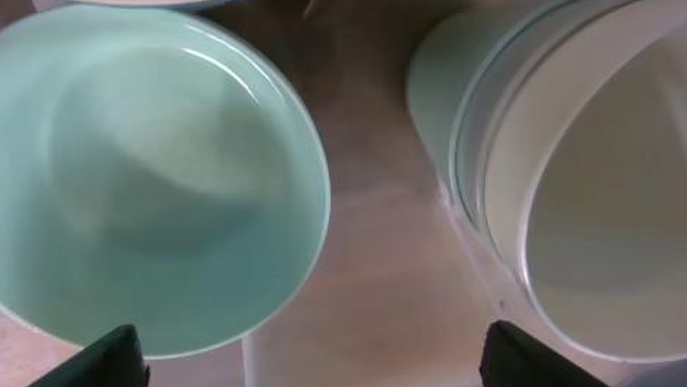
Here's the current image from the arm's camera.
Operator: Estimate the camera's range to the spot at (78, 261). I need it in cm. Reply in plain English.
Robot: The camera is separated from the spot at (78, 261) by 18.5 centimeters.
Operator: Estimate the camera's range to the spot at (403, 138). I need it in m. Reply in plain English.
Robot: The spot at (403, 138) is at a depth of 0.219 meters.
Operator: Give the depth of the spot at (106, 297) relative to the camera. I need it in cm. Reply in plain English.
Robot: Seen from the camera, the spot at (106, 297) lies at a depth of 18.2 centimeters.
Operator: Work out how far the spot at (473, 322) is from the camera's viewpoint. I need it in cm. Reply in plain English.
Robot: The camera sees the spot at (473, 322) at a depth of 27.1 centimeters.
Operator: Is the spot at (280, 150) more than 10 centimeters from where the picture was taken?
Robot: yes
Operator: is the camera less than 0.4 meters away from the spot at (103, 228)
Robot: yes
